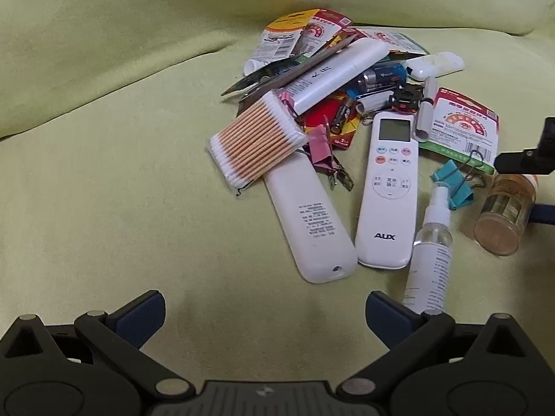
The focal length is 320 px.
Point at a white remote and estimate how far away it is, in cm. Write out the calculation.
Pixel: (308, 219)
Edges: (282, 230), (335, 208)
Size in the image = sqrt((335 - 282)^2 + (230 - 208)^2) = 57 px
Real size: about 4.4 cm
Distance from the camera = focal length * real size / size in the image = 320 * 4.4 / 57 = 24.7 cm
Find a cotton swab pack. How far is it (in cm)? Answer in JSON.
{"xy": [257, 142], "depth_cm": 24.7}
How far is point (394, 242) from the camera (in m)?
0.22
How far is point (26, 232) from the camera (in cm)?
25.1
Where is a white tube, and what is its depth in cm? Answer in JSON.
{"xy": [333, 75], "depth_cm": 29.0}
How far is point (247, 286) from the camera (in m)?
0.22
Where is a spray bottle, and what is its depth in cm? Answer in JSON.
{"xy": [430, 249], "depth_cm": 20.1}
